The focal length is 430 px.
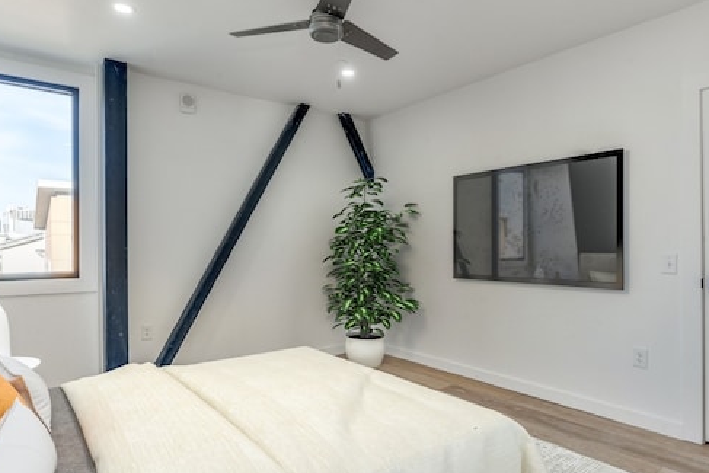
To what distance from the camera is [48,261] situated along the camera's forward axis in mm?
3256

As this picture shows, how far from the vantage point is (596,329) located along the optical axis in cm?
297

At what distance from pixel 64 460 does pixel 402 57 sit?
310cm

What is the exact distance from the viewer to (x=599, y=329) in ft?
9.70

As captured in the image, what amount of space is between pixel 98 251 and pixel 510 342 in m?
3.36

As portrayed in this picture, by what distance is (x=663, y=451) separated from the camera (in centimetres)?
238

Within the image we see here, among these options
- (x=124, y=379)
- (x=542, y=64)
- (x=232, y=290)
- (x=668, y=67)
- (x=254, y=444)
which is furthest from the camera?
(x=232, y=290)

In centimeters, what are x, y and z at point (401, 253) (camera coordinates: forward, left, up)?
(455, -50, -19)

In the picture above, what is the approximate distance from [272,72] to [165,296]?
205 centimetres

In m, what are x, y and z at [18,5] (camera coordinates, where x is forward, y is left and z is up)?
(2.52, 1.92, 1.32)

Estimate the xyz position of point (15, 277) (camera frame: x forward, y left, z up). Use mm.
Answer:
(3093, 2447, -299)

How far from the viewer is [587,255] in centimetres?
300

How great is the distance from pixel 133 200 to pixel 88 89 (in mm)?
897

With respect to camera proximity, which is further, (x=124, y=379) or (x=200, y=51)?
(x=200, y=51)

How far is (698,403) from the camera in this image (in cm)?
249

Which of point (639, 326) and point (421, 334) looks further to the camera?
point (421, 334)

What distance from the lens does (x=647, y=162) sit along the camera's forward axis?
2.77m

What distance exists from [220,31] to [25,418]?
249 centimetres

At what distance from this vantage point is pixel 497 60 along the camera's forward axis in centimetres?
334

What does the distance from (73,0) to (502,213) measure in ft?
10.5

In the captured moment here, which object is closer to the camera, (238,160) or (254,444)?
(254,444)

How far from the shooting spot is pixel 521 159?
344 centimetres

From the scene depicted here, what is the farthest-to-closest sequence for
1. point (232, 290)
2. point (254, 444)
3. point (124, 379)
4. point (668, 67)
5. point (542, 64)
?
point (232, 290) > point (542, 64) > point (668, 67) > point (124, 379) > point (254, 444)
